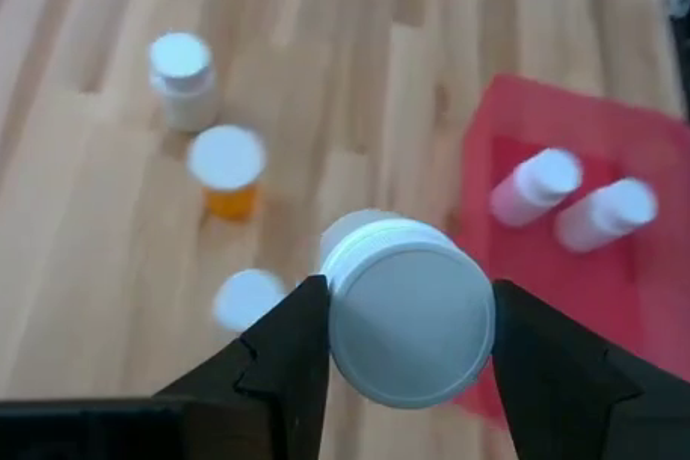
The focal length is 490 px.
how wide would u say the white cap seen at (225, 156) is
Give it in millimeters. 47 millimetres
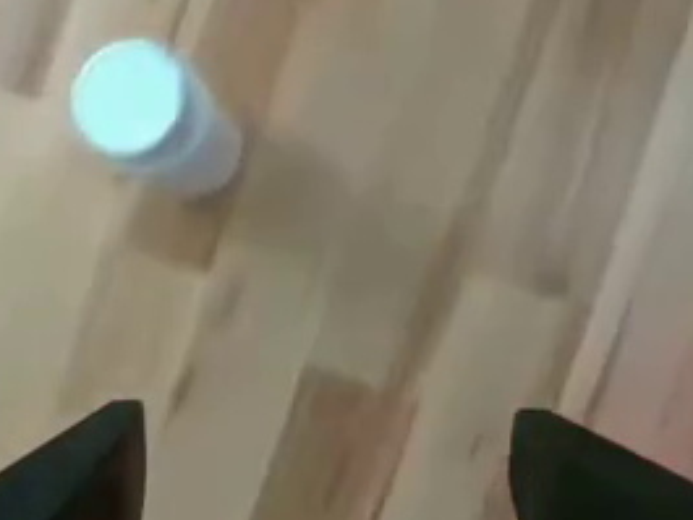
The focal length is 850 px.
how wide would u say the white bottle seen at (150, 118) is
Give it in millimeters. 37 millimetres
